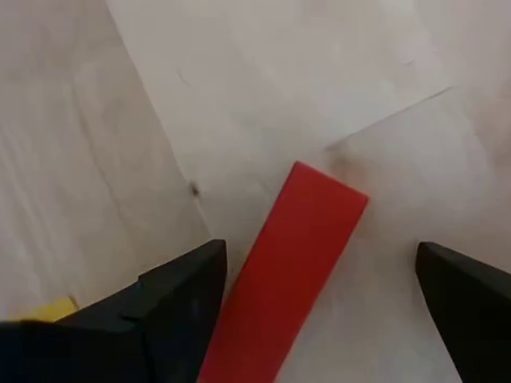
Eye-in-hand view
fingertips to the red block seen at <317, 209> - 17mm
